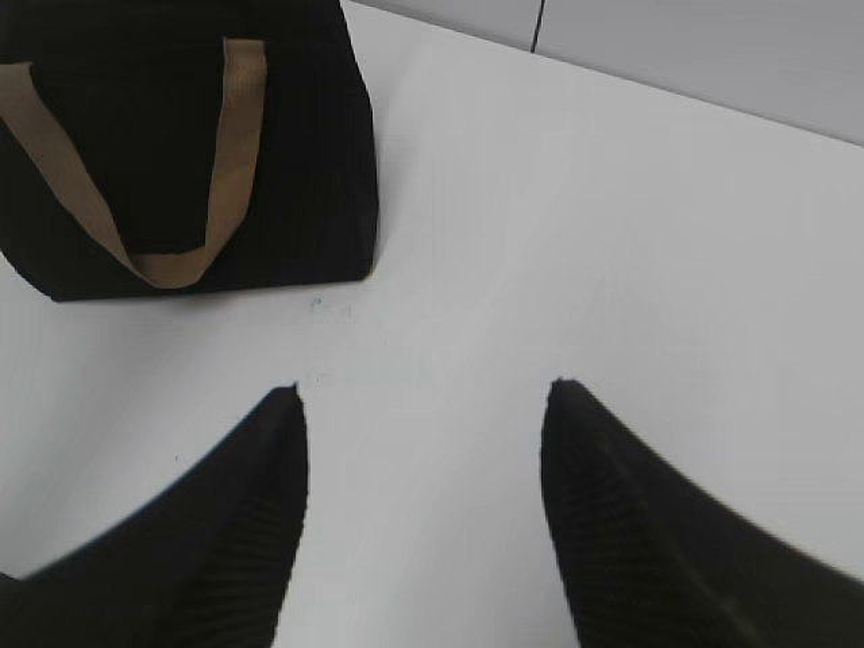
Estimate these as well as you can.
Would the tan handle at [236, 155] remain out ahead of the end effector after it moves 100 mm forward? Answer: yes
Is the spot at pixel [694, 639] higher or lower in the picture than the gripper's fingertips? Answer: The spot at pixel [694, 639] is lower in the picture.
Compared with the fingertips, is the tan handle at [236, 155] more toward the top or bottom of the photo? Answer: The tan handle at [236, 155] is closer to the top edge than the fingertips.
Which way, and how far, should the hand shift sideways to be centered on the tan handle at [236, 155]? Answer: Estimate: 113 mm left.
